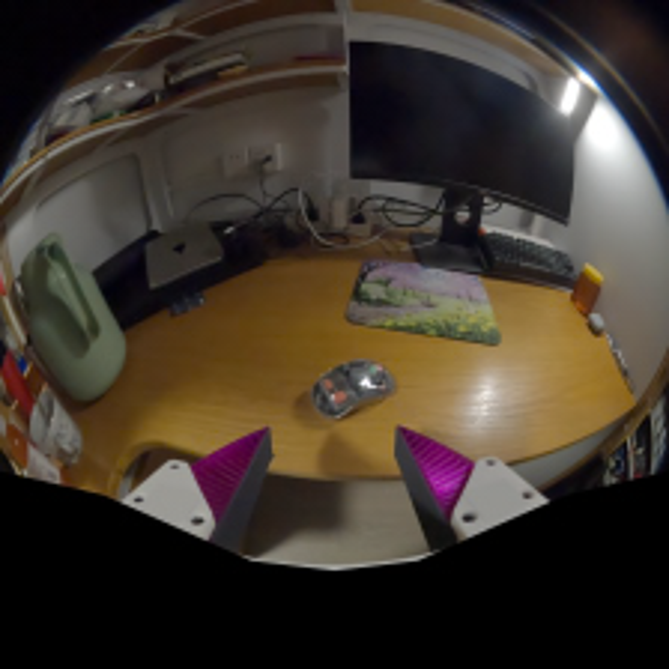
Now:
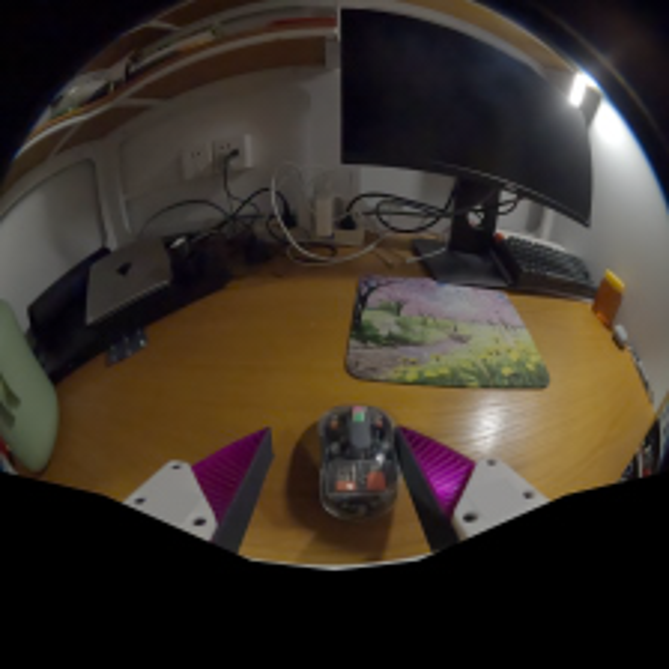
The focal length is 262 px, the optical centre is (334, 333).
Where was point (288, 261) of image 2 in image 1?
[311, 246]
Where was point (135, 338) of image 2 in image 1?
[195, 298]
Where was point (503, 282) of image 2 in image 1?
[480, 268]
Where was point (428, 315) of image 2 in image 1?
[409, 288]
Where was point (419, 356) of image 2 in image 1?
[396, 313]
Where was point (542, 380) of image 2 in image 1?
[492, 339]
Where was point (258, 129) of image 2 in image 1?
[287, 139]
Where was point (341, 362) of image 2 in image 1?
[342, 313]
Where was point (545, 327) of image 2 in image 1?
[510, 304]
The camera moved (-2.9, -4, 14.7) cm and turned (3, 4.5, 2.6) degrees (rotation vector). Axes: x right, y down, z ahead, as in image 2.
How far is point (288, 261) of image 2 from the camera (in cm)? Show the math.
Same point in image 1: (311, 246)
Lens distortion: small
Corrected for the turn = (311, 246) rotated by (-3, -4.5, -2.6) degrees = (287, 262)
Shift in x = 287 - 288 = -1 px, too small to triangulate
Estimated depth ≈ 46.4 cm
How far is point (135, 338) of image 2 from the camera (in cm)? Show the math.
Same point in image 1: (195, 298)
Lens distortion: too large to triangulate
Estimated depth ≈ 29.2 cm
